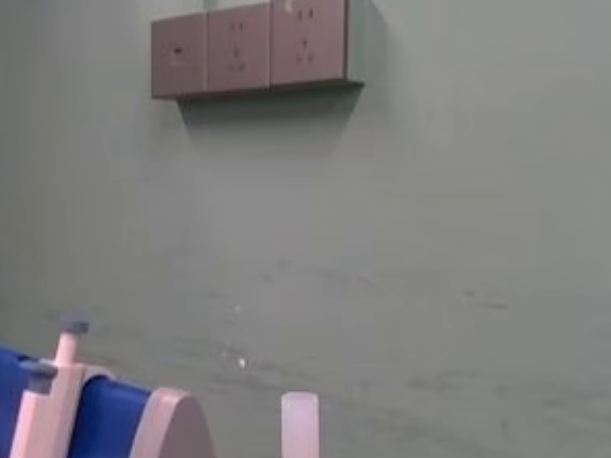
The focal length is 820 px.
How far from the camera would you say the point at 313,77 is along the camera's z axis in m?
0.778

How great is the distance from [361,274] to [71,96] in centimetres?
49.3

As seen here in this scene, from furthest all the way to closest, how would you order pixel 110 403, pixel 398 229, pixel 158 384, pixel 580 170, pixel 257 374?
pixel 158 384
pixel 257 374
pixel 398 229
pixel 580 170
pixel 110 403

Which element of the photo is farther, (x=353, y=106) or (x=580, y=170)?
(x=353, y=106)

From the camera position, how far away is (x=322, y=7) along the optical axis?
2.529 ft

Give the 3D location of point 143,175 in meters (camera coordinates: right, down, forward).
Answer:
(-0.195, -0.064, 0.977)

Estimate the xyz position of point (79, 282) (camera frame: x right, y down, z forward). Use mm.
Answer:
(-297, 71, 1052)

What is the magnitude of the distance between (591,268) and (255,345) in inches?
14.27

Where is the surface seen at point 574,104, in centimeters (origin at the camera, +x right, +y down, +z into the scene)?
(21.5, -9.9, 67.6)

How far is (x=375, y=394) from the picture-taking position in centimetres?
78.8

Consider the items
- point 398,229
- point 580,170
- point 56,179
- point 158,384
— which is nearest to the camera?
point 580,170

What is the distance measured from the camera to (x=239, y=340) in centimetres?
88.9

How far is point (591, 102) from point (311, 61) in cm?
25.4

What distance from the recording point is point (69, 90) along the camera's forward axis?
3.473 ft

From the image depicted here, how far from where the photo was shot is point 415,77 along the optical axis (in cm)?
76.0

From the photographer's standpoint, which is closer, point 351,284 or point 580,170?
point 580,170

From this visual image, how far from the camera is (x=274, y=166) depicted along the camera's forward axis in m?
0.859

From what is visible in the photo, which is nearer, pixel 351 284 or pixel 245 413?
pixel 351 284

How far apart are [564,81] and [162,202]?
476mm

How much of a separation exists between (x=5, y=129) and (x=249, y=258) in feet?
1.595

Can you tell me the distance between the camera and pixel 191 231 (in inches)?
36.63

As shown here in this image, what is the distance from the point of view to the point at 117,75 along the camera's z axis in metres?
1.001

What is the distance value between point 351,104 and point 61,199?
0.465m
